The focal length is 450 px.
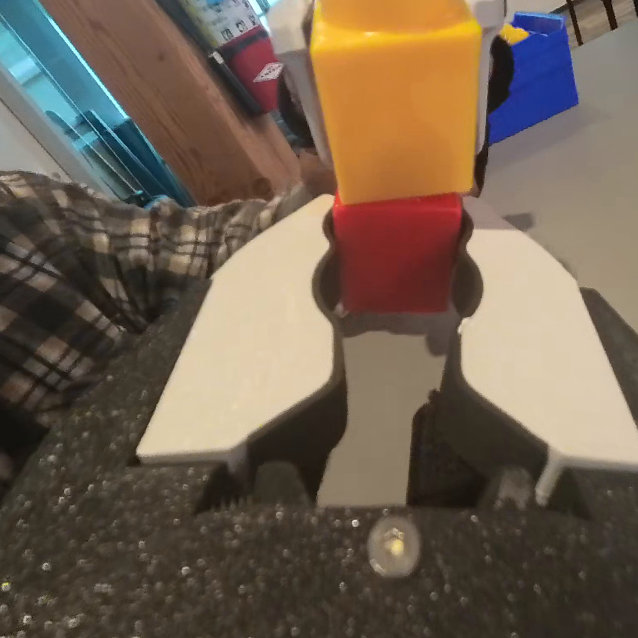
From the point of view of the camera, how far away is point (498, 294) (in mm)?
86

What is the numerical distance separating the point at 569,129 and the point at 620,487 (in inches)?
19.65

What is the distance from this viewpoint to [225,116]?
2.650 ft

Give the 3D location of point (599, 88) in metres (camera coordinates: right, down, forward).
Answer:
(0.347, -0.283, 0.461)

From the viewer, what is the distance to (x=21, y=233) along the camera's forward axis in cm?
39.6

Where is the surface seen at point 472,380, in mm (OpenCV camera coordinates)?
(25, 10, 72)

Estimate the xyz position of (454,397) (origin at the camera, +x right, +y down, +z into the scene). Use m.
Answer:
(0.023, 0.012, 0.075)

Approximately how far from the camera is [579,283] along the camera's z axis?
274 millimetres

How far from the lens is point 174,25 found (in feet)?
2.448

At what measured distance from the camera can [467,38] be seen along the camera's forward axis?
0.235 ft

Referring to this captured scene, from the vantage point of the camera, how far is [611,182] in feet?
1.066

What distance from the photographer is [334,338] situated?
8.3cm

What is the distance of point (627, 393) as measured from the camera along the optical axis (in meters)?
0.067
